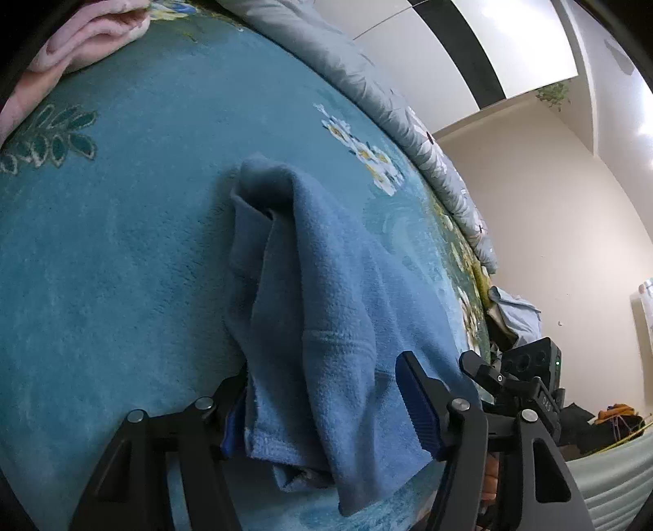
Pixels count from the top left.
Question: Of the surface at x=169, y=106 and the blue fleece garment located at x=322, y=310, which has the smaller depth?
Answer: blue fleece garment located at x=322, y=310

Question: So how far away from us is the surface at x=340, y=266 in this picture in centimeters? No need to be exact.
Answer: 10

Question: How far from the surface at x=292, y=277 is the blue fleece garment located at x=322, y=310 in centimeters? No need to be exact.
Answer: 2

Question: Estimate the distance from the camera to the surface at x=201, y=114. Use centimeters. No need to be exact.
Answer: 13

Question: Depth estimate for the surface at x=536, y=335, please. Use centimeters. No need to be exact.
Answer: 56

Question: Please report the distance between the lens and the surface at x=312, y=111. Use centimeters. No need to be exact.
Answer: 28

